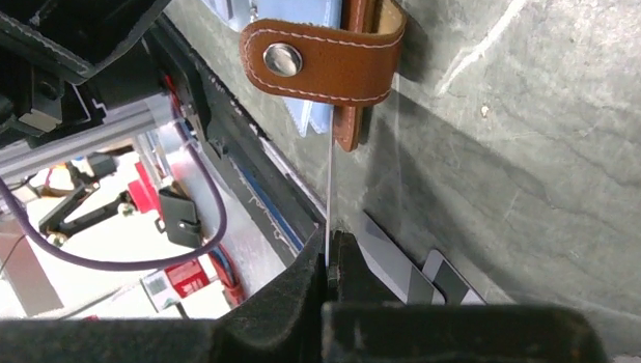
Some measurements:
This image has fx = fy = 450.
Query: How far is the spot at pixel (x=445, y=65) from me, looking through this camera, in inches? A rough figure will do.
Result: It's about 4 inches away.
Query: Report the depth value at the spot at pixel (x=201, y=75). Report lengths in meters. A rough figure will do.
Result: Estimated at 0.34 meters.
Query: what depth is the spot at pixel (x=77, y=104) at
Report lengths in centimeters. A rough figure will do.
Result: Its depth is about 38 centimeters.
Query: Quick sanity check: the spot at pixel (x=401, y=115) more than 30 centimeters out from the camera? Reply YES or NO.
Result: NO
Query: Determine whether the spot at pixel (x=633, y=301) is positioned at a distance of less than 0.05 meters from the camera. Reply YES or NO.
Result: NO
